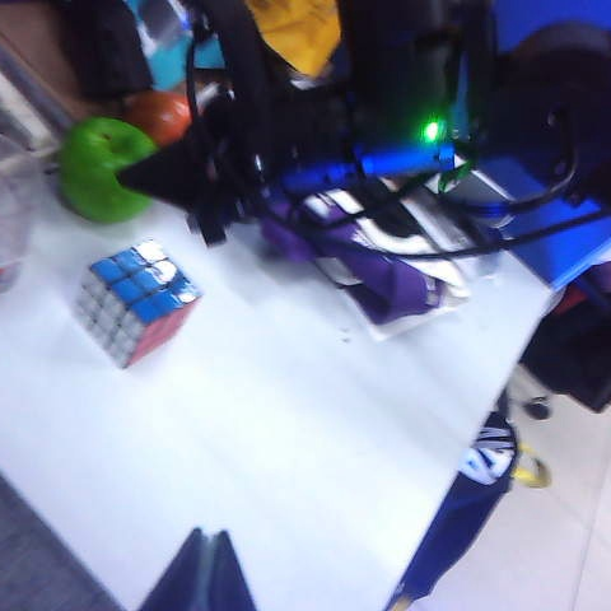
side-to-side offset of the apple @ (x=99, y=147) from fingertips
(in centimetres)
left: 12.0 centimetres
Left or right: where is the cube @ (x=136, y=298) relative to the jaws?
left
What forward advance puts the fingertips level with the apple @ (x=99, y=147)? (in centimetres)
approx. 37.6 centimetres
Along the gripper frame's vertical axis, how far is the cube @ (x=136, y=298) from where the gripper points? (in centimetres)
down: 10.0 centimetres
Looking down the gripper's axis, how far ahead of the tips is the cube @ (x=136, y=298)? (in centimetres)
approx. 27.0 centimetres
